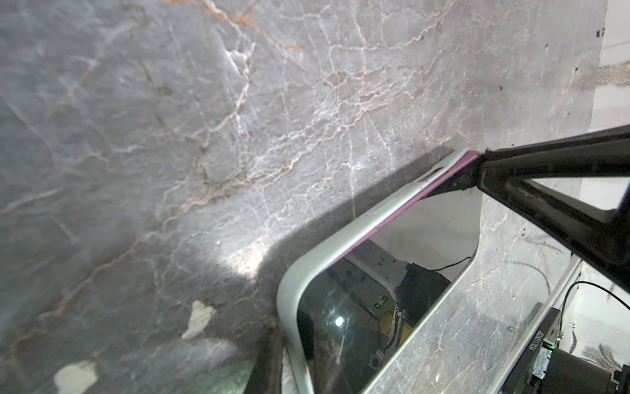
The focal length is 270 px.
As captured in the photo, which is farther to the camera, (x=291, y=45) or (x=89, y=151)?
(x=291, y=45)

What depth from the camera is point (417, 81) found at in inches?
5.33

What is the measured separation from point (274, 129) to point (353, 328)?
3.18 inches

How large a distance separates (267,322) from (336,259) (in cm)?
3.3

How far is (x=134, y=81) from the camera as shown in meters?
0.061

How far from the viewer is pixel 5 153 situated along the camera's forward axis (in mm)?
50

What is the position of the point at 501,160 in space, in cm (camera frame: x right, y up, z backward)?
(10.0, 1.9, -15.2)

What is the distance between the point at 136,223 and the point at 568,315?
751 millimetres

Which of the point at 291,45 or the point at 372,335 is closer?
the point at 291,45

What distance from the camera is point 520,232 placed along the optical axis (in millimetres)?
285

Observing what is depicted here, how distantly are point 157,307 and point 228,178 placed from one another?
39mm

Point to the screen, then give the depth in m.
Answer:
(363, 303), 0.115 m

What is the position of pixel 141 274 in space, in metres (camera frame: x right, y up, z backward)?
(-0.046, -0.019, -0.069)

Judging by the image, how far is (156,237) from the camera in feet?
0.230

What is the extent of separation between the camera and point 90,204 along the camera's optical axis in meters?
0.060

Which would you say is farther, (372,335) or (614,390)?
(614,390)

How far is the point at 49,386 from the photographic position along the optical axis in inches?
2.38

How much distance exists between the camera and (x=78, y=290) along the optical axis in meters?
0.061
